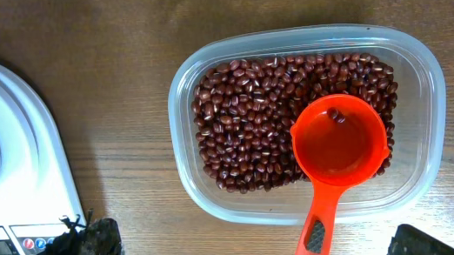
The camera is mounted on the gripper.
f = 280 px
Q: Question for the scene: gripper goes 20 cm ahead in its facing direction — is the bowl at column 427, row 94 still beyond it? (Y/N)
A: N
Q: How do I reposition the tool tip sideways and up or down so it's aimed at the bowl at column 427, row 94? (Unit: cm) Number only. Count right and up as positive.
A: (+9.5, +2.5)
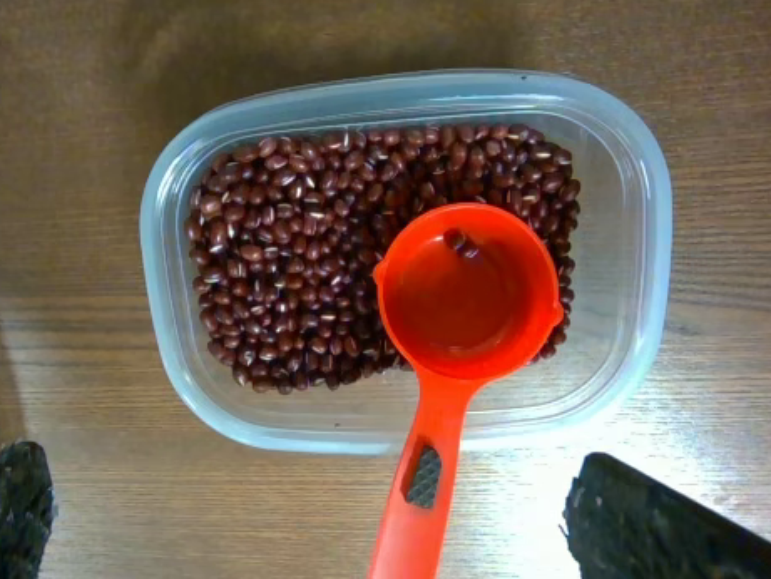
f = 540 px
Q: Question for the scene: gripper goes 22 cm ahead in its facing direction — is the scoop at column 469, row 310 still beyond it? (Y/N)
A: N
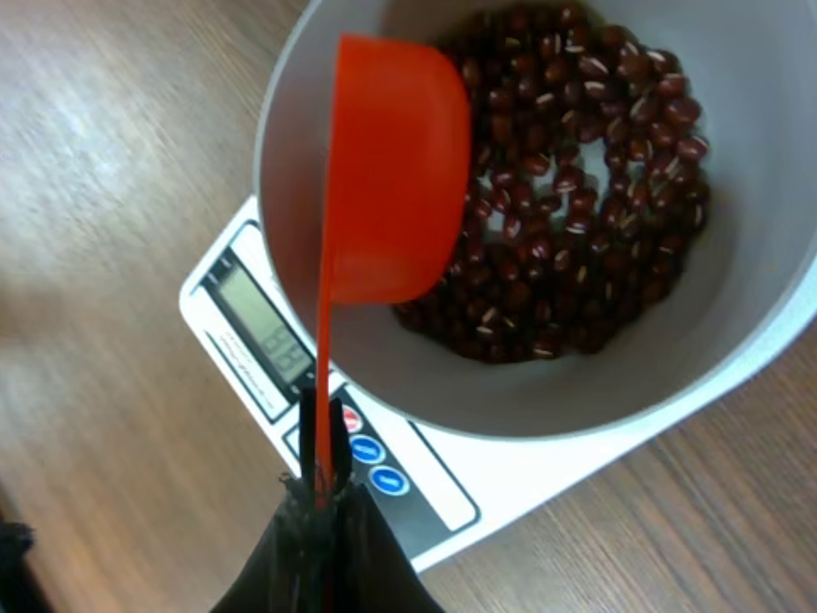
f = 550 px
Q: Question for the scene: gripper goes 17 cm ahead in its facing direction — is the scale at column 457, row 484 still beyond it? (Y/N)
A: N
